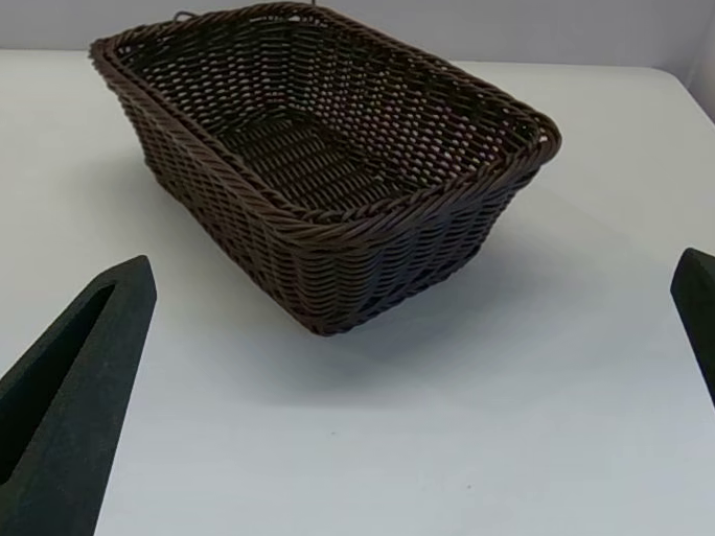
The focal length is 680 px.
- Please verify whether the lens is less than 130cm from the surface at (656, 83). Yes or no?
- Yes
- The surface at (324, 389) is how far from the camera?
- Approx. 36.6cm
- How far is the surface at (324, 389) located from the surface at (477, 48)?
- Approx. 47.6cm
